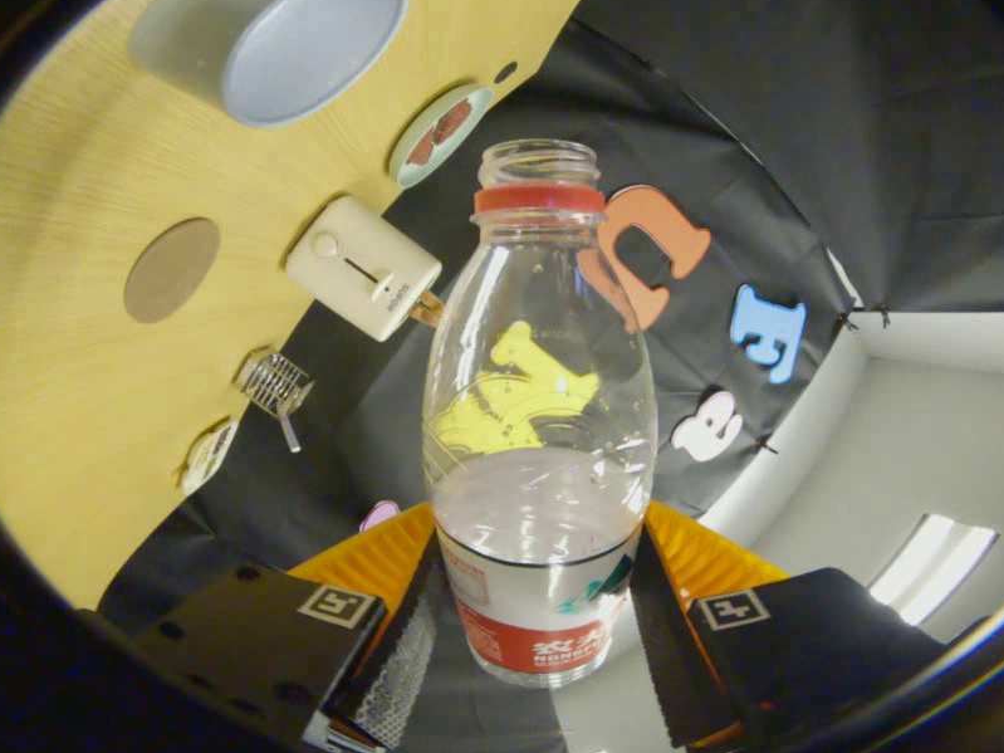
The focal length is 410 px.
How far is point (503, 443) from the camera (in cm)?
9.1
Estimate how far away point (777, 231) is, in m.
1.040
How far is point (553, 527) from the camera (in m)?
0.089
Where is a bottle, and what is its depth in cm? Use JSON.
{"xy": [537, 394], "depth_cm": 9.0}
